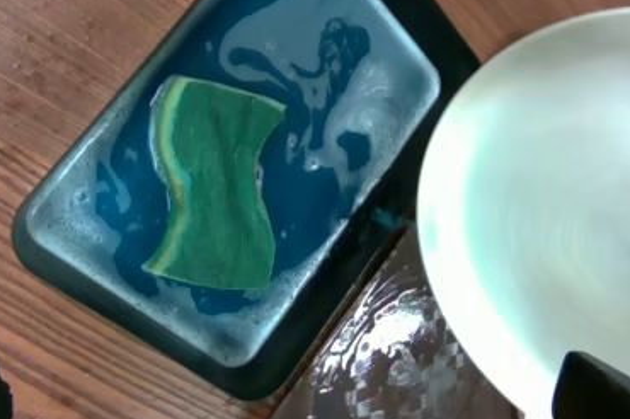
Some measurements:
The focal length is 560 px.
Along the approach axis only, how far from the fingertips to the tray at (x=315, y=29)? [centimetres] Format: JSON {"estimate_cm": 29.1}
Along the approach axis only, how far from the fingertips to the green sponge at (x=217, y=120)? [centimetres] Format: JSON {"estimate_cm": 24.0}
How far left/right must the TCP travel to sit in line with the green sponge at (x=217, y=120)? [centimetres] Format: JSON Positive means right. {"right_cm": -3.7}
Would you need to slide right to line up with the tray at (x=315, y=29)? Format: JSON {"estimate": true}
